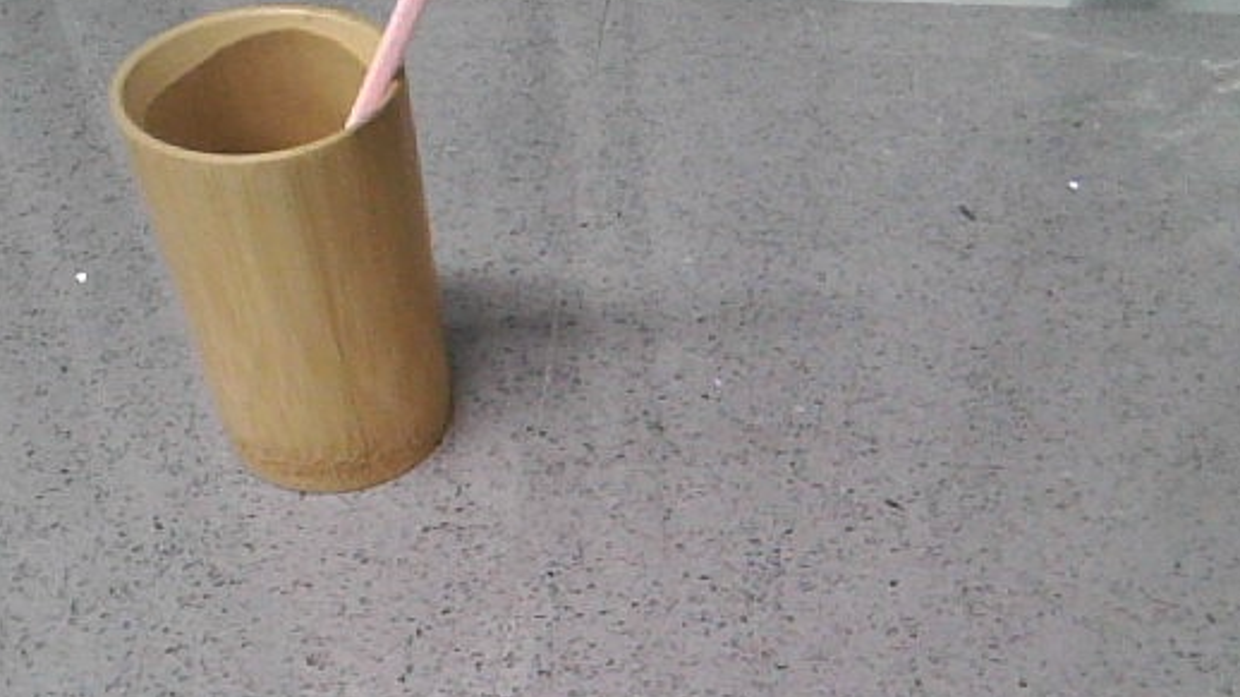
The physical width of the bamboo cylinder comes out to 7.3 cm.
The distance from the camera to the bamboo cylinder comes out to 30.6 cm.
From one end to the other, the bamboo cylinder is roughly 14.6 cm.
